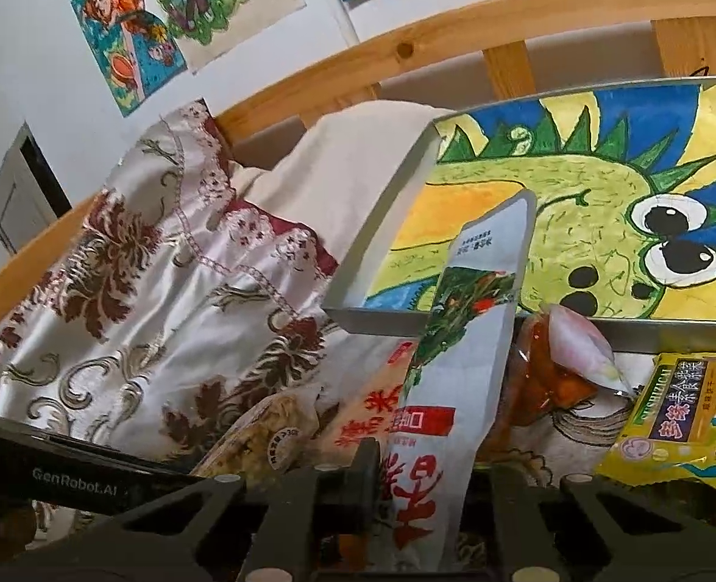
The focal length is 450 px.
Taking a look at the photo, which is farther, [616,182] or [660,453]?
[616,182]

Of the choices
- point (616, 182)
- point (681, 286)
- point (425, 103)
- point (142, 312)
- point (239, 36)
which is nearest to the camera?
point (681, 286)

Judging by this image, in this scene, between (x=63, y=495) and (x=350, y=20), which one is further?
(x=350, y=20)

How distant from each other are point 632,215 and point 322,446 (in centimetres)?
25.1

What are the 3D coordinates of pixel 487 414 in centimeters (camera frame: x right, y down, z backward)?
(2.8, 2.7, -9.4)

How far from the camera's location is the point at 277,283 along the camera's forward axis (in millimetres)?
425

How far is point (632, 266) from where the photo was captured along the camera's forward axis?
0.244m

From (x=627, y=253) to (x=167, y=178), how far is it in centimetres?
51.0

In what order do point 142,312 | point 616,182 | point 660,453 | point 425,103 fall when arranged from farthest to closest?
point 425,103 > point 142,312 > point 616,182 > point 660,453

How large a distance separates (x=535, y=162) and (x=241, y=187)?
35.1cm

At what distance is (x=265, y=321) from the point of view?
1.339 ft

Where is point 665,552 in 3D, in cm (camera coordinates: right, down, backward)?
(4.6, 3.8, -4.8)

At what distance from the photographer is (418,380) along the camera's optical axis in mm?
115

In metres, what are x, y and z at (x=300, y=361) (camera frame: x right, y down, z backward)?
(-0.046, 0.054, -0.354)

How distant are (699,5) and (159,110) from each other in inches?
33.79

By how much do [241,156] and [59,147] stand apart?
0.738 metres

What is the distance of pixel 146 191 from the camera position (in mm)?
502

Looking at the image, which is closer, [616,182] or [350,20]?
[616,182]

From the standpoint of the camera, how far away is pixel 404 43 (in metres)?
0.467

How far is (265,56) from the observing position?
24.40 inches

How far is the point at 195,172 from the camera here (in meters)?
0.564

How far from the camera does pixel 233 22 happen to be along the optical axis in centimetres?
60.1

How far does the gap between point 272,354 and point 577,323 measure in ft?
0.761
